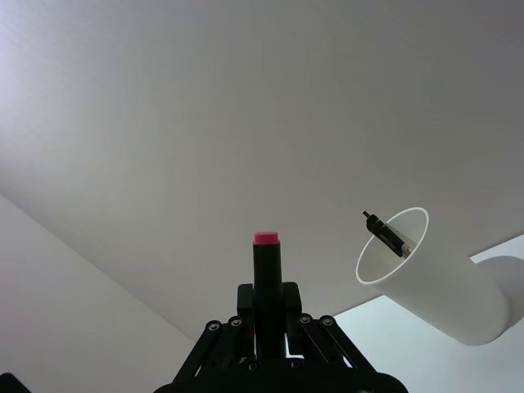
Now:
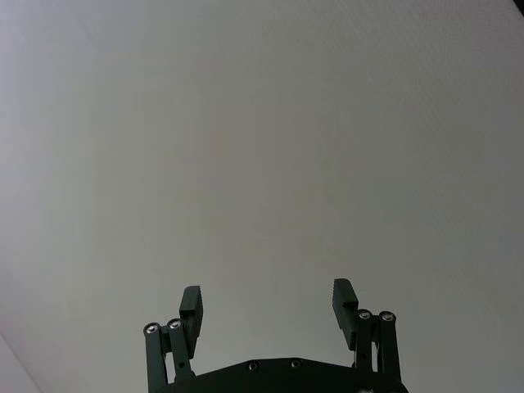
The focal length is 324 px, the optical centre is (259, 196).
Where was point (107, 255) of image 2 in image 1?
[200, 183]
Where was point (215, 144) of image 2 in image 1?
[260, 55]
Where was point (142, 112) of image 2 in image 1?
[200, 55]
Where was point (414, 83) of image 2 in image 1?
out of view
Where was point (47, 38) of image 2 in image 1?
[114, 30]
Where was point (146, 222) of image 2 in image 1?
[224, 141]
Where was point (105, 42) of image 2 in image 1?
[159, 14]
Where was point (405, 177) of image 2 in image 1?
[396, 18]
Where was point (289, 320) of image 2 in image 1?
[349, 166]
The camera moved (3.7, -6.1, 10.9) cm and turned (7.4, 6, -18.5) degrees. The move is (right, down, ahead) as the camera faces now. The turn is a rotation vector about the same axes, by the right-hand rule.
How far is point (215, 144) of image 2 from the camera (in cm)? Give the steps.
Same point in image 1: (260, 55)
Lens distortion: small
Corrected for the turn = (260, 55) rotated by (-7.4, -6, 18.5) degrees = (263, 104)
Disparity in x = 263 - 215 = 48 px
Pixels from centre = 263 - 259 = 4 px
Depth = (focal length * move right - pixels from centre * move ahead) / disparity = (324 * 3.7 - 4 * 10.9) / 48 = (1198.8 - 43.6) / 48 = 1155.2 / 48 = 24.1 cm
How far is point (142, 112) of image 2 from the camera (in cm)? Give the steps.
Same point in image 1: (200, 55)
Lens distortion: small
Corrected for the turn = (200, 55) rotated by (-7.4, -6, 18.5) degrees = (209, 84)
Disparity in x = 209 - 142 = 67 px
Pixels from centre = 209 - 259 = -50 px
Depth = (focal length * move right - pixels from centre * move ahead) / disparity = (324 * 3.7 - (-50) * 10.9) / 67 = (1198.8 - (-545)) / 67 = 1743.8 / 67 = 26.0 cm
